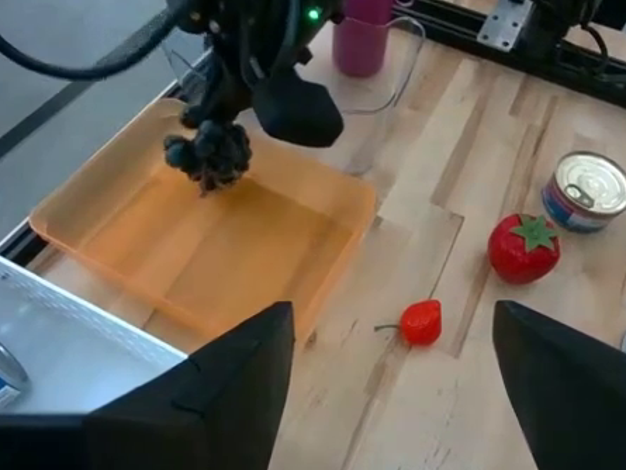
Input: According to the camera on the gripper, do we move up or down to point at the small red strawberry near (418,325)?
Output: Down.
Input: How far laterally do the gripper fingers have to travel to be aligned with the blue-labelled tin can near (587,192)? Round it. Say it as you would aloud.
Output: Right: nine inches.
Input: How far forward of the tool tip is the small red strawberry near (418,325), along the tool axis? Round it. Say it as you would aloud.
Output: Ten inches.
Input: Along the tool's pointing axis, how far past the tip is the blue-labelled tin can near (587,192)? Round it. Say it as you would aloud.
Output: Fifteen inches.
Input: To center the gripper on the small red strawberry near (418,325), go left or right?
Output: Right.
